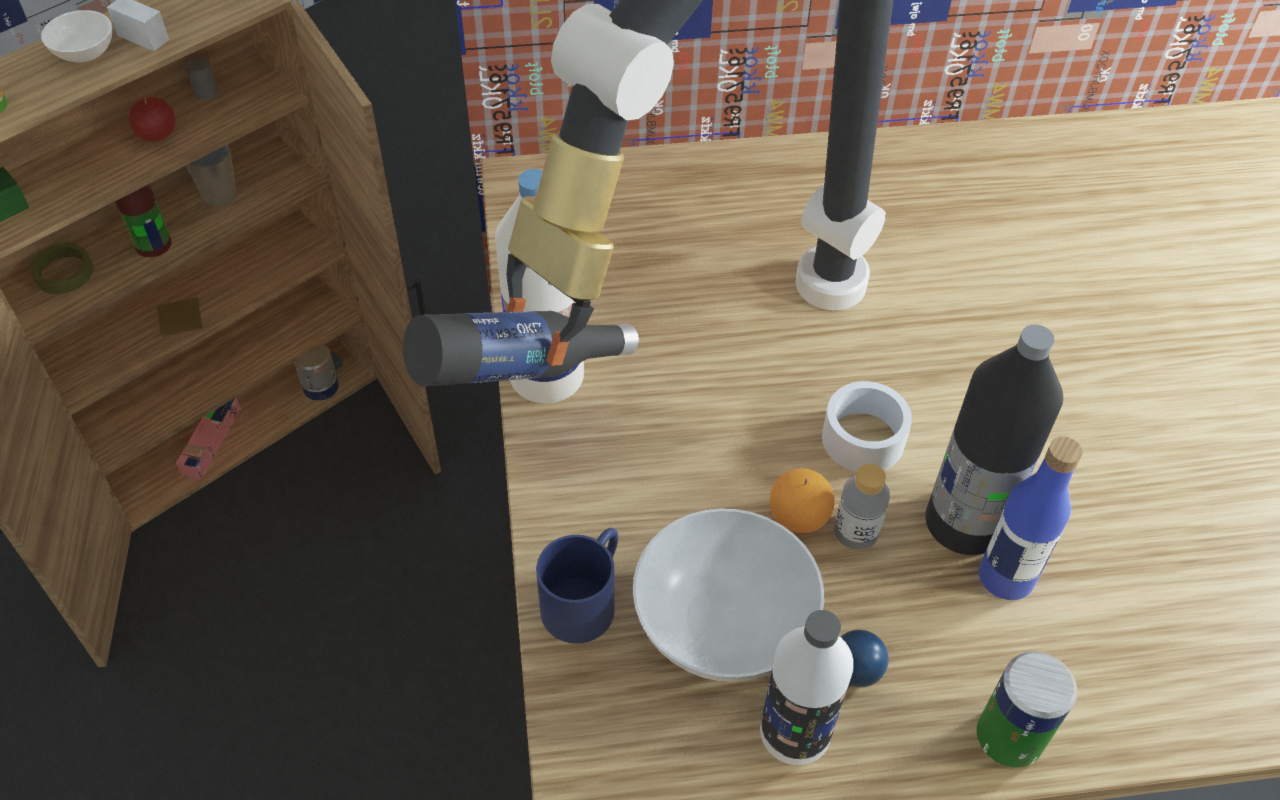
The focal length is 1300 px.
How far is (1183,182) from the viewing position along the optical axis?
1.766 meters

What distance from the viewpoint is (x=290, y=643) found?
2.369 metres

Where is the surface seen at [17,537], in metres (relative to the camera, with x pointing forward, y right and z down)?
(1.988, -0.953, 0.211)

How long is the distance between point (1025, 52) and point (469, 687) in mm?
1403

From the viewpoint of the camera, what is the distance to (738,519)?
1360mm

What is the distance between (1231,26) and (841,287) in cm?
69.0

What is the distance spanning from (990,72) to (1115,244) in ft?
0.964

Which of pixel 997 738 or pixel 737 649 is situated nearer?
pixel 997 738

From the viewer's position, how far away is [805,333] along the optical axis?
62.62 inches

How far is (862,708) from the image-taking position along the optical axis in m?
1.291

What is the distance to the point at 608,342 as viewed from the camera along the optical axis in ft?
3.949

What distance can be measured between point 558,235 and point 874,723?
57.8cm

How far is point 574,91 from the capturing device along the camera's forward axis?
1.056 meters

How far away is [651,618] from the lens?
51.82 inches

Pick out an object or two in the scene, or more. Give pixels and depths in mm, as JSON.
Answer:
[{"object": "bottle", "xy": [995, 441], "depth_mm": 1244}]

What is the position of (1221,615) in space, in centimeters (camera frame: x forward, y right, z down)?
(136.0, 60.9, 22.6)

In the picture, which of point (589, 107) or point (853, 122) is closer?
point (589, 107)

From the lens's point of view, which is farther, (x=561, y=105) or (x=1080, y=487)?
(x=561, y=105)
